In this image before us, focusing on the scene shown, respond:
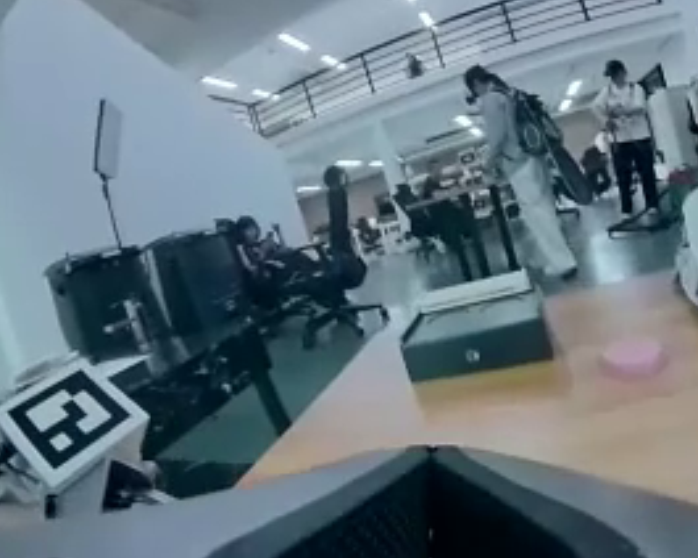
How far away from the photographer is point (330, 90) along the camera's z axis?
5.490 metres

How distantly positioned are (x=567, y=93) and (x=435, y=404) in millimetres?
5684

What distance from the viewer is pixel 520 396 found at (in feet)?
1.595

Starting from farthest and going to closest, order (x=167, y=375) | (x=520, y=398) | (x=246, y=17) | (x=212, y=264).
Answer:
(x=246, y=17)
(x=212, y=264)
(x=167, y=375)
(x=520, y=398)

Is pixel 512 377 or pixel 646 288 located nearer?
pixel 512 377

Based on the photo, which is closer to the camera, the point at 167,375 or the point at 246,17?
the point at 167,375

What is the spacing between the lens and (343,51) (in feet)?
17.397

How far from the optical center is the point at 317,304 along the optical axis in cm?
316.7

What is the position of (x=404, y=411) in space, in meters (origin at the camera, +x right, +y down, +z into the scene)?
(0.076, 0.195, 0.563)

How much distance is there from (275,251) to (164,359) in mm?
2715

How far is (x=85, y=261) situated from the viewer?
2190 millimetres

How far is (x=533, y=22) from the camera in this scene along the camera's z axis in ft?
14.652

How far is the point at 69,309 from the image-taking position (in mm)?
2102

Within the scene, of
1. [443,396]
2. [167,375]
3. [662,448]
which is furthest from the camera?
[167,375]

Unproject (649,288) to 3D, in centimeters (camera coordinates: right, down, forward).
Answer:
(56.9, 2.4, 62.4)

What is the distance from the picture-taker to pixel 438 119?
5.038 metres

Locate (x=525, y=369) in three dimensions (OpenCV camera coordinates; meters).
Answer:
(0.258, 0.139, 0.545)

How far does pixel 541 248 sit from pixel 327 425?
7.164 ft

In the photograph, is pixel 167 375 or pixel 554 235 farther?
pixel 554 235

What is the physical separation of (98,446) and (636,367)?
1.752 feet

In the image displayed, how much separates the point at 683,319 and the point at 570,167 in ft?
6.624

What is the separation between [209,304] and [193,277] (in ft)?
0.731

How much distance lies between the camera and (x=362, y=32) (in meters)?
5.131
